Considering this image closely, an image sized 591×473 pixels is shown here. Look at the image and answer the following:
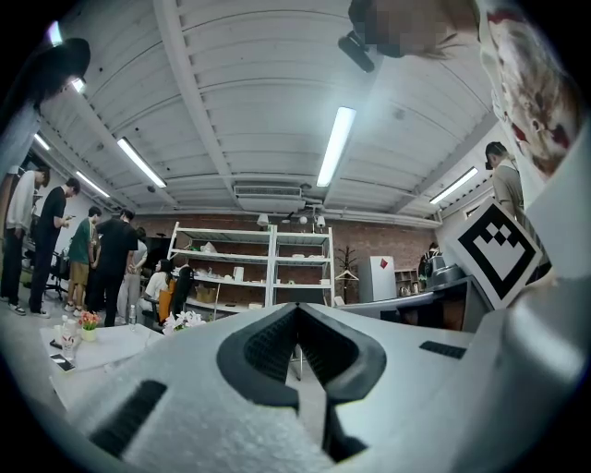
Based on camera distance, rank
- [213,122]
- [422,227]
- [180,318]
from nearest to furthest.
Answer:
[180,318] → [213,122] → [422,227]

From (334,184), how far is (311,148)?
2.704 ft

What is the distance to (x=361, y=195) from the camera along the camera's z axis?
3.06 meters

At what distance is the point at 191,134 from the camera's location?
159.4 centimetres

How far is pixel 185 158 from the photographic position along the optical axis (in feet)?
6.59

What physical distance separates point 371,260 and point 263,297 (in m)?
2.27

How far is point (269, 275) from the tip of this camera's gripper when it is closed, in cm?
220.7

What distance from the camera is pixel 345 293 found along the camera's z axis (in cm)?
248.6

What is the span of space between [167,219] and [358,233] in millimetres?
5385

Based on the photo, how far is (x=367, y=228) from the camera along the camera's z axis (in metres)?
3.40

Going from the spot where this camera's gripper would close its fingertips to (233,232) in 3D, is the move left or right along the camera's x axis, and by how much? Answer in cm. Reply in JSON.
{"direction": "left", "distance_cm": 117.0}

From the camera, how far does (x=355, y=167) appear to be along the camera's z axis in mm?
2296

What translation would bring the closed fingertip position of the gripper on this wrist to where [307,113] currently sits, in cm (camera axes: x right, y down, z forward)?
(15.0, -164.8, 134.8)

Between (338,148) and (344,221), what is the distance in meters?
2.15

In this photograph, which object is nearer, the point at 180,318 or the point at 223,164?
the point at 180,318

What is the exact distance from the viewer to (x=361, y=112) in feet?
4.00

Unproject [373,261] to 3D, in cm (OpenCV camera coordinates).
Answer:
(147.9, 49.7, 242.7)

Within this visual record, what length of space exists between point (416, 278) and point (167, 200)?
276.66 inches

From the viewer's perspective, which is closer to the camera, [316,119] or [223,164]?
[316,119]

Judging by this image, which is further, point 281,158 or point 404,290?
point 404,290

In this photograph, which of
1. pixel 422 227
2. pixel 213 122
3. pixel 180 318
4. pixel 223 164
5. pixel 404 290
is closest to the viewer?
pixel 180 318

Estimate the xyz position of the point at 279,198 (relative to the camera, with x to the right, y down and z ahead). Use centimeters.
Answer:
(-33.7, -77.6, 279.0)

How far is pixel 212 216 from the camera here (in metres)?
3.33

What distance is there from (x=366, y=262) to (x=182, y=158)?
4.12 m

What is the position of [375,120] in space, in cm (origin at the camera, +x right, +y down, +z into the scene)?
(108.6, -157.7, 142.1)

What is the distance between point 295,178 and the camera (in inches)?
96.04

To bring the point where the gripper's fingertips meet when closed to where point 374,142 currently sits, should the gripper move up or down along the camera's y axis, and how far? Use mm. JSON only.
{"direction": "up", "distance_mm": 1504}
